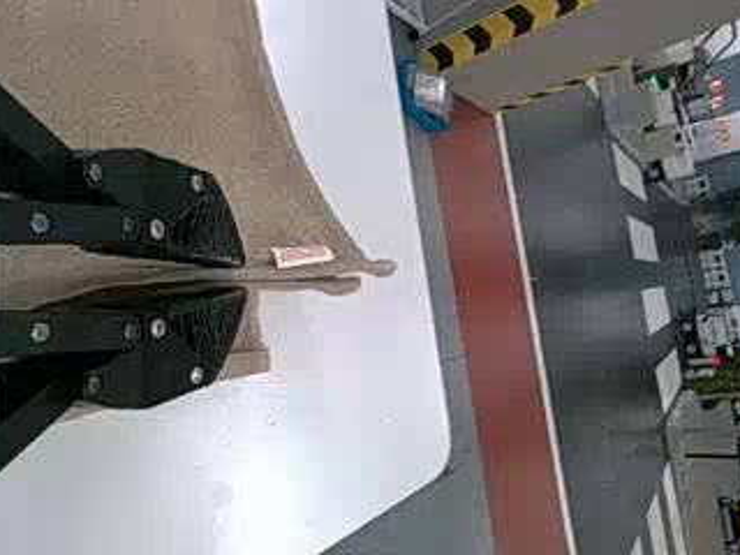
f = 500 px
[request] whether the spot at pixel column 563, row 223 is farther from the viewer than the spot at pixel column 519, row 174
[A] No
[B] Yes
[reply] [B] Yes
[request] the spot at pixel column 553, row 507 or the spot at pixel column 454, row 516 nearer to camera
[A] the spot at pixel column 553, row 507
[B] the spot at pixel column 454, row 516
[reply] [B] the spot at pixel column 454, row 516
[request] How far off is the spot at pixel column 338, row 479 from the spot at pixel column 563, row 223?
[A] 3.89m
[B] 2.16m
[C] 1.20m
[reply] [A] 3.89m
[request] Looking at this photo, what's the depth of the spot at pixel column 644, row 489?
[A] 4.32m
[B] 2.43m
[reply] [A] 4.32m
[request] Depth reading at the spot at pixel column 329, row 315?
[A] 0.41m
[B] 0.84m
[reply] [A] 0.41m
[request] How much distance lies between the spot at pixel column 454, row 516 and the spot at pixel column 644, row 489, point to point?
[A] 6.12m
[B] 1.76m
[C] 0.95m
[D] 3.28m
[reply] [D] 3.28m
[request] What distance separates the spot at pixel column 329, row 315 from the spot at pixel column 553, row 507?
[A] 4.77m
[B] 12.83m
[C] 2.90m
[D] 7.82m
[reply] [C] 2.90m
